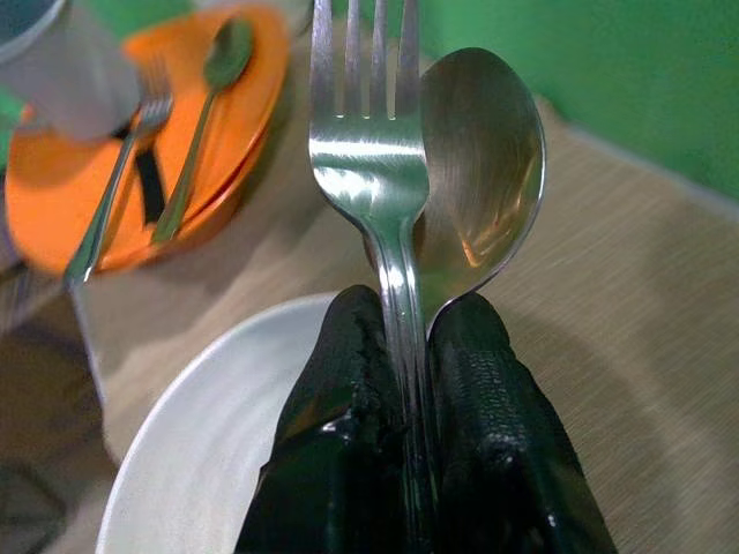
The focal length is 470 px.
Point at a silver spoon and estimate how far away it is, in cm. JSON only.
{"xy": [483, 137], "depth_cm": 11.5}
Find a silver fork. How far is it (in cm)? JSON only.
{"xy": [155, 81], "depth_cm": 32.2}
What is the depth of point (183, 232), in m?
0.249
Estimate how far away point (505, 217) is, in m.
0.108
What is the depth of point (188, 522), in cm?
19.4
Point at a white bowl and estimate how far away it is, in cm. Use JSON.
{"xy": [186, 481], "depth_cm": 19.3}
